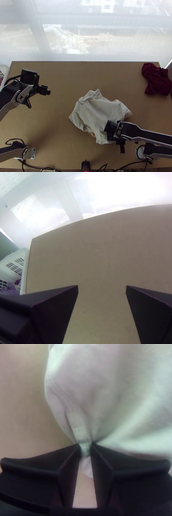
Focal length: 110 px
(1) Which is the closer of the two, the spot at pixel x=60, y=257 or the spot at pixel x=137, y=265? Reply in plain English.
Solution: Of the spot at pixel x=60, y=257 and the spot at pixel x=137, y=265, the shallower in depth is the spot at pixel x=137, y=265.
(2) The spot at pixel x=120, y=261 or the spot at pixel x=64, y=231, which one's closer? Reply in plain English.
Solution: Between the spot at pixel x=64, y=231 and the spot at pixel x=120, y=261, the lens is nearest to the spot at pixel x=120, y=261.
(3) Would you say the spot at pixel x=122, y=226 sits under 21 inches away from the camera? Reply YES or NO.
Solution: YES
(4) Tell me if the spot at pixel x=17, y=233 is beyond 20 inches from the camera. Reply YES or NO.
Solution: YES
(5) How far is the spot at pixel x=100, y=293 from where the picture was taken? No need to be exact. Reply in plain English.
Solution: The spot at pixel x=100, y=293 is at a depth of 12 inches.
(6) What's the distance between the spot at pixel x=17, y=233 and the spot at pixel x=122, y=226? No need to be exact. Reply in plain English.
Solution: The segment joining the spot at pixel x=17, y=233 and the spot at pixel x=122, y=226 has a length of 31 inches.
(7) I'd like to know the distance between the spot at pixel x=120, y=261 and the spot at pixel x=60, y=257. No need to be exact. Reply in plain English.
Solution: The distance from the spot at pixel x=120, y=261 to the spot at pixel x=60, y=257 is 8 inches.
